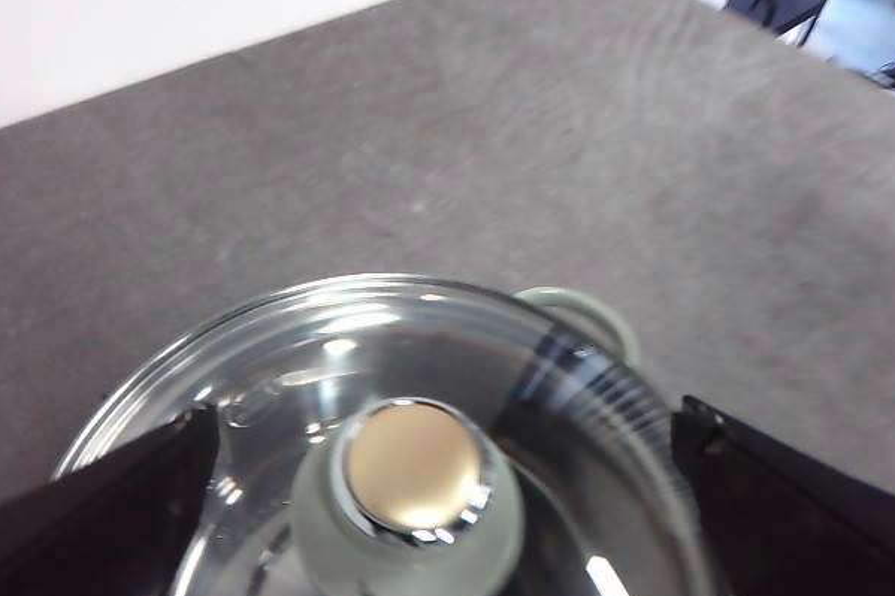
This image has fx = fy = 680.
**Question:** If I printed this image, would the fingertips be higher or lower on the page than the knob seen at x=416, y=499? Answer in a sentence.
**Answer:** In the image, the fingertips appear higher than the knob seen at x=416, y=499.

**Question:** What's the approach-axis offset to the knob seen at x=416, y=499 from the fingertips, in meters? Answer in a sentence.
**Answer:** Ignoring sideways offset, the knob seen at x=416, y=499 is ahead of the fingertips along the tool axis by 0.042 meters.

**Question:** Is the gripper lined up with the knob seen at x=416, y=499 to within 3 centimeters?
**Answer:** Nope.

